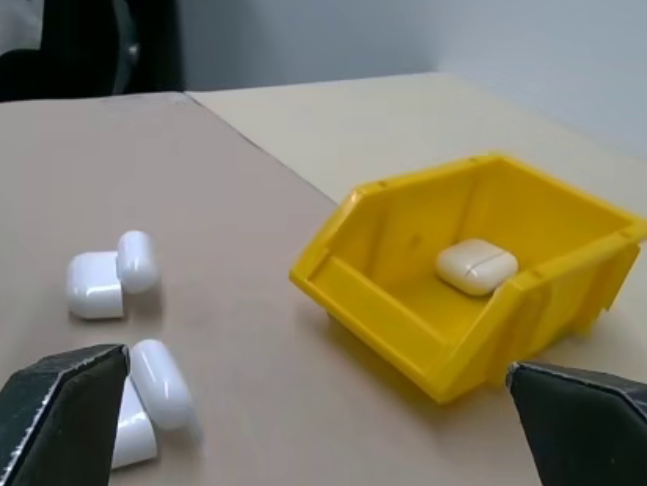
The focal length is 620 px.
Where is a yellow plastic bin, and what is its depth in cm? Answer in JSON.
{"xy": [393, 304], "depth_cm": 29.9}
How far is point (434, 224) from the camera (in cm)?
39.1
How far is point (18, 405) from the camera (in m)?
0.069
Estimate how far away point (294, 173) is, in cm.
54.6
